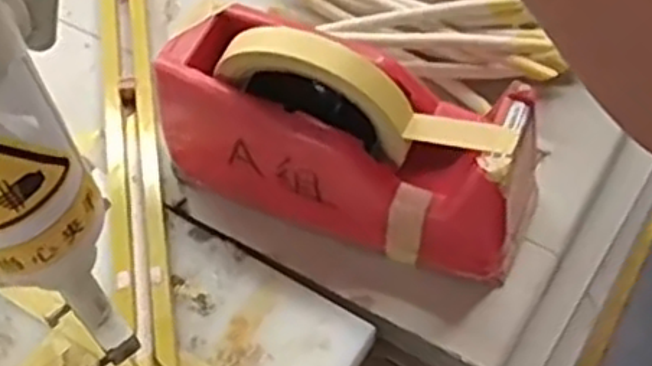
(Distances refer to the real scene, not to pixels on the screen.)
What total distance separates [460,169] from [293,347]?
128 millimetres

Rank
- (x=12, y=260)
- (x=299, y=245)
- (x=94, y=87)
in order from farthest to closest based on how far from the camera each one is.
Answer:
1. (x=94, y=87)
2. (x=299, y=245)
3. (x=12, y=260)

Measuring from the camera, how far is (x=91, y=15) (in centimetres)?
58.4

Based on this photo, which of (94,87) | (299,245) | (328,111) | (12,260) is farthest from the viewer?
(94,87)

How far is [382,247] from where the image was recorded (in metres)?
0.47

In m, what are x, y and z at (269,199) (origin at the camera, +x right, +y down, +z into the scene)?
(-0.031, 0.009, 0.468)

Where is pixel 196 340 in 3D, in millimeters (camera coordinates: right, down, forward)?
(-69, 84, 451)

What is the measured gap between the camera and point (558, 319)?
0.48 meters

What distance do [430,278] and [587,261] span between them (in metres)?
0.10

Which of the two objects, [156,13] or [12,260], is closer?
[12,260]

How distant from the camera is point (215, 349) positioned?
449 millimetres

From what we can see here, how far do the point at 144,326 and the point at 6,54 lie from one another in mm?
228

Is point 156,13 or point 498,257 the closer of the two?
point 498,257

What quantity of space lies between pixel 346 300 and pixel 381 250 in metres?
0.03

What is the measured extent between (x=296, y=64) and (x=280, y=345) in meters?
0.15

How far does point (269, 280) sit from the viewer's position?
469mm

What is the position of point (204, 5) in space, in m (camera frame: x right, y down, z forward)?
(-0.065, -0.095, 0.451)

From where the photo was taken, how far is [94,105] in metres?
0.55

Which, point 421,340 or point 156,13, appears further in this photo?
point 156,13

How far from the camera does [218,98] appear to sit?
431mm

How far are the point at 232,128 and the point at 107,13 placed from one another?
0.20 m

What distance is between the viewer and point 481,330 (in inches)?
17.59

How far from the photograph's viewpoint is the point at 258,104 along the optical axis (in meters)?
0.42
